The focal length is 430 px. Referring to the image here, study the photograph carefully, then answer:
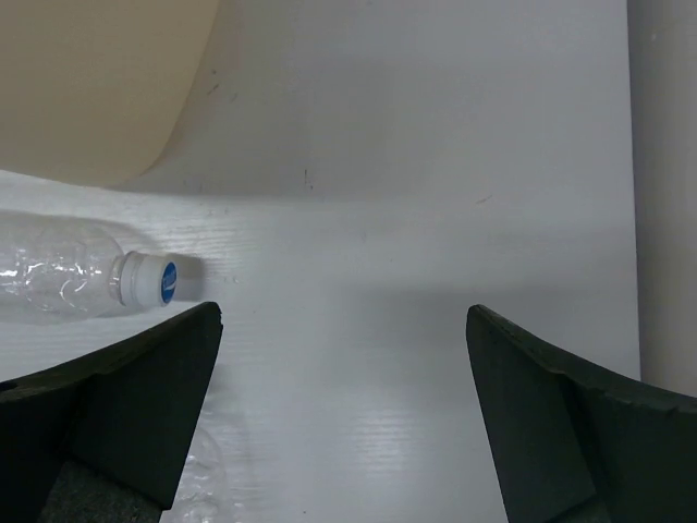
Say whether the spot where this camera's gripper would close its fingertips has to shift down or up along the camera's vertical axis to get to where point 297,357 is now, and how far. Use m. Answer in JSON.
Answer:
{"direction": "down", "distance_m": 0.048}

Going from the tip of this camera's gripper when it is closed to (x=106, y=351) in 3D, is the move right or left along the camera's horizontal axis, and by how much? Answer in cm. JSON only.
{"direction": "left", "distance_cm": 5.3}

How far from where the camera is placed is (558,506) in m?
0.081

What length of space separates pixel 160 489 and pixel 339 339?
7.34 inches

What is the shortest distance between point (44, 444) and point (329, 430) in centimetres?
24.0

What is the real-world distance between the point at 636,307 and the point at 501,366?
251 mm

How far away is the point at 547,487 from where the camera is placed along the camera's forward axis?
85mm

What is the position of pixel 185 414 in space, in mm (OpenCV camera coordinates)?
(-49, 44, 121)

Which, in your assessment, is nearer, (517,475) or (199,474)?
(517,475)

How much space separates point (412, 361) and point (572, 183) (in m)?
0.168

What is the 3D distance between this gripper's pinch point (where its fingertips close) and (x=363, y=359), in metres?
0.150

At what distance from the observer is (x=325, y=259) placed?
28.8 centimetres

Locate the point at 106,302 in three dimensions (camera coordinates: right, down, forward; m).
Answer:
(-0.166, 0.029, 0.279)

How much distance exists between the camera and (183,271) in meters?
0.282

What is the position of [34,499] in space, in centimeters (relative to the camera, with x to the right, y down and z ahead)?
(-5.3, 3.9, 6.9)

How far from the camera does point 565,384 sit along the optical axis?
80 millimetres

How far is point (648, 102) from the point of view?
302 mm

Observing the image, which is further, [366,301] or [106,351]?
[366,301]

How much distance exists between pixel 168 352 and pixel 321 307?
0.180 metres

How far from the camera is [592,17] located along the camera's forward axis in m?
0.301

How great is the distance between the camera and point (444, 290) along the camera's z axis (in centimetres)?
29.4

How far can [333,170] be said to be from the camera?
0.289 meters

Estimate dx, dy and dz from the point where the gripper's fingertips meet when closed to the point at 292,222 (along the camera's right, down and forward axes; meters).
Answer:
(-0.038, -0.043, 0.138)

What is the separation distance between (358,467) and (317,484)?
0.030 metres
